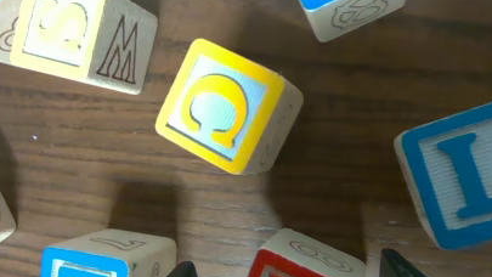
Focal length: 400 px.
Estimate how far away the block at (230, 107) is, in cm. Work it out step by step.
Actual size ~ 2.9 cm
Edge pixels: (205, 158), (253, 62)
Apparent size = sqrt((253 - 205)**2 + (158 - 62)**2) = 107 px
Depth = focal length * actual size / apparent size = 400 * 2.9 / 107 = 10.8 cm
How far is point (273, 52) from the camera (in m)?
0.136
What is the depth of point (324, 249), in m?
0.123
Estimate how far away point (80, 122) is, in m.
0.153
